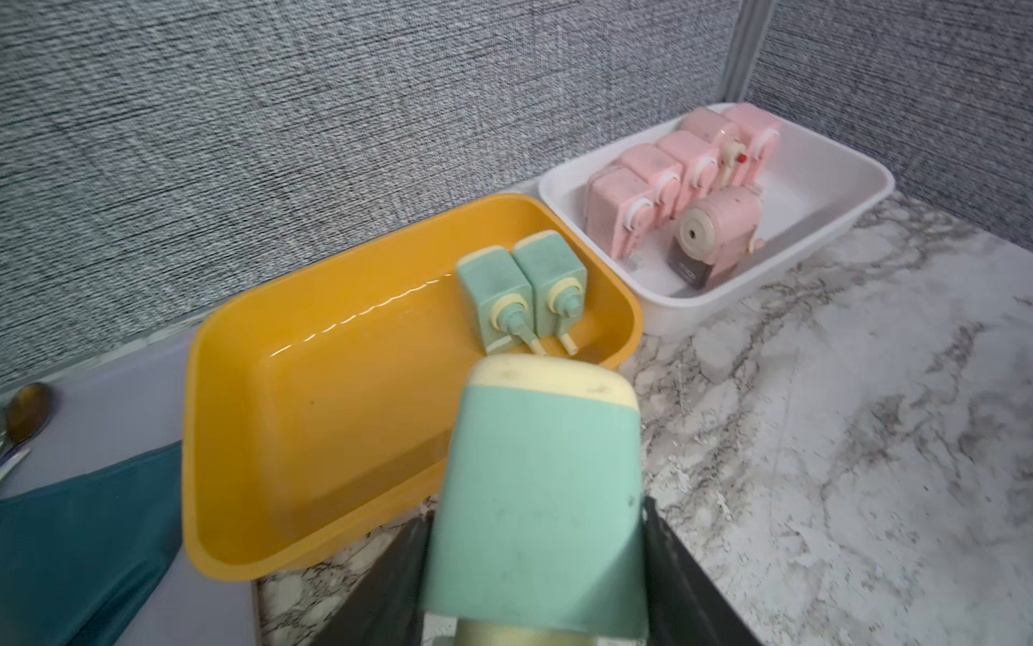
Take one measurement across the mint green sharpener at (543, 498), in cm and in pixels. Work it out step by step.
True span ≈ 4.4 cm
Opposite edges: (441, 500), (642, 498)
Apparent span = √((642 - 441)² + (500 - 498)²) = 201 px
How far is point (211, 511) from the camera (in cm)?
23.8
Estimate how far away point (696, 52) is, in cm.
64.3
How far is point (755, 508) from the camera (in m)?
0.275
